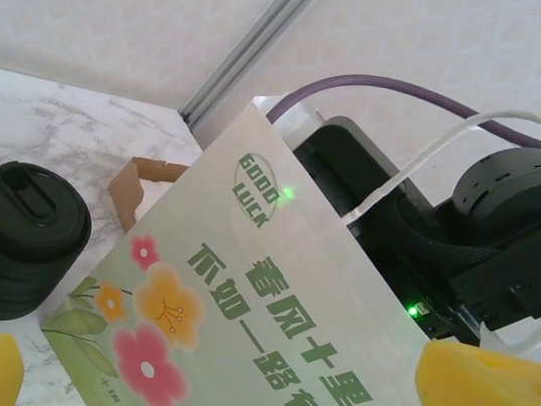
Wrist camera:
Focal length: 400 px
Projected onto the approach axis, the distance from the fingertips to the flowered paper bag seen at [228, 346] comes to 0.095 metres.
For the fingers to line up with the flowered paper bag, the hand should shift 0.004 metres right.
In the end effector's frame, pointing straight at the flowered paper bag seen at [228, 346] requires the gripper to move down.
